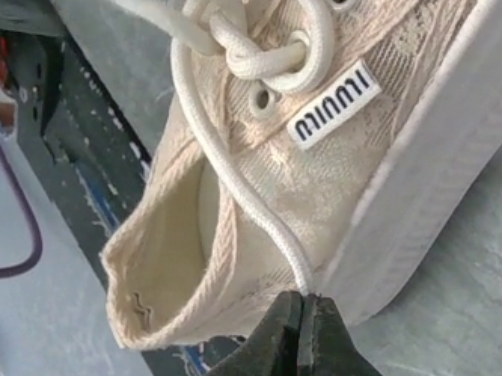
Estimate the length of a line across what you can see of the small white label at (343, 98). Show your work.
Real span ≈ 2.4 cm
Edge pixels: (294, 141), (372, 74)
Apparent span = √((372 − 294)² + (141 − 74)²) = 103 px
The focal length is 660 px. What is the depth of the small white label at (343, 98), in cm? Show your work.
Distance = focal length × real span / apparent span = 660 × 2.4 / 103 = 15.4 cm
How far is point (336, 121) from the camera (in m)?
0.143
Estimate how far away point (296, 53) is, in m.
0.145
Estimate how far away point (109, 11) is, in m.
0.337
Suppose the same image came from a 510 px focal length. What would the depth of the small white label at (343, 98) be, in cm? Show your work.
Distance = focal length × real span / apparent span = 510 × 2.4 / 103 = 11.9 cm
